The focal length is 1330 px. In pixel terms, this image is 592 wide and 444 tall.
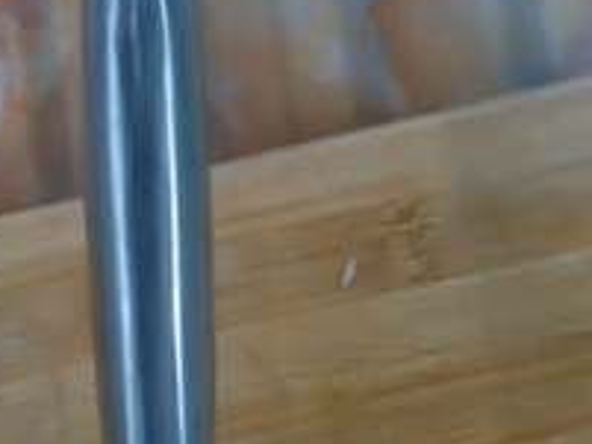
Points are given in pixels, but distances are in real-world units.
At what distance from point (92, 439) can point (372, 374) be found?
67 millimetres

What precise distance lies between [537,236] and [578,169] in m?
0.02

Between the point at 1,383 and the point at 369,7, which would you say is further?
the point at 369,7

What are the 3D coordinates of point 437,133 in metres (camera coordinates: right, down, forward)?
(0.033, -0.021, 0.316)

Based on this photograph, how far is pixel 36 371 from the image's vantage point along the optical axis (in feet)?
1.01

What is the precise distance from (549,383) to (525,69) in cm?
7.8

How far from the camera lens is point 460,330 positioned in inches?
12.32

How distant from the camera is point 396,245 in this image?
31.4 cm

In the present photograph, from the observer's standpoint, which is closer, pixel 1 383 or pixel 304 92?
pixel 1 383

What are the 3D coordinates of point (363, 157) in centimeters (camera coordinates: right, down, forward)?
(1.6, -1.5, 31.5)

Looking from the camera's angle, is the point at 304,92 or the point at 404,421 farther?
the point at 304,92

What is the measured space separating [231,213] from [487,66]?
2.95 inches

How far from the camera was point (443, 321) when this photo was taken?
31.3cm

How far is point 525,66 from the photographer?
335 millimetres

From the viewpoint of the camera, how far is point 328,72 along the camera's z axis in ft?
1.09

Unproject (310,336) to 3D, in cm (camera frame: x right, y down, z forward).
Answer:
(0.3, 2.7, 31.2)

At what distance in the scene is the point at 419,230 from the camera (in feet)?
1.03

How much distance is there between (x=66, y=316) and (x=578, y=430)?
0.400ft

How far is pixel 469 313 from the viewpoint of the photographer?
313mm

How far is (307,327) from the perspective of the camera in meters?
0.31

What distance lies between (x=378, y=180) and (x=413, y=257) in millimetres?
20
